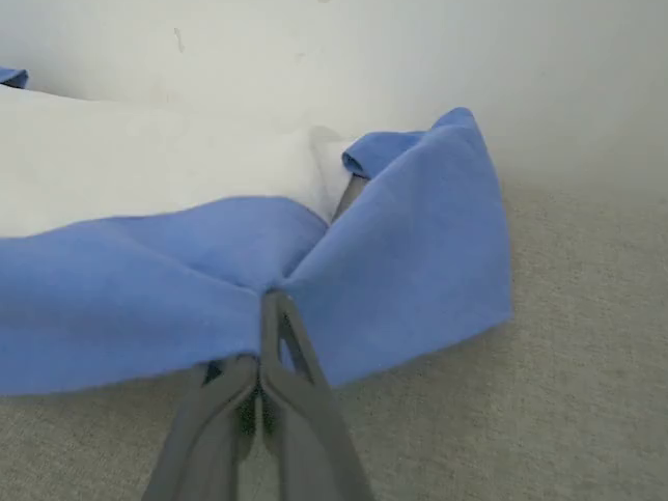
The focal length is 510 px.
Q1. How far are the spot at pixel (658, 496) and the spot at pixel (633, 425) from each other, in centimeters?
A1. 2.7 centimeters.

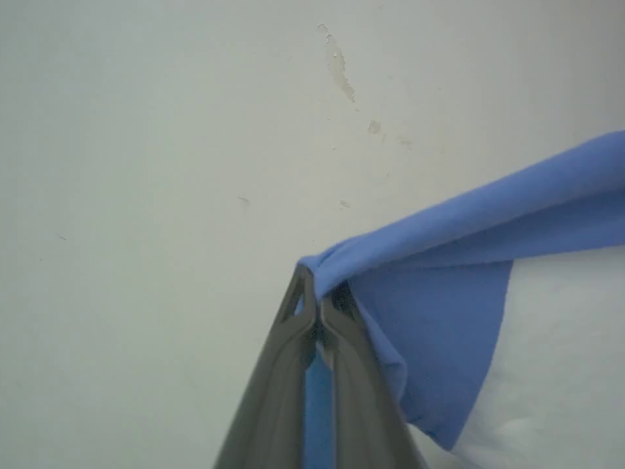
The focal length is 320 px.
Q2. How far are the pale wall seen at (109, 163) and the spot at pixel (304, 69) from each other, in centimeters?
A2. 24.5 centimeters.

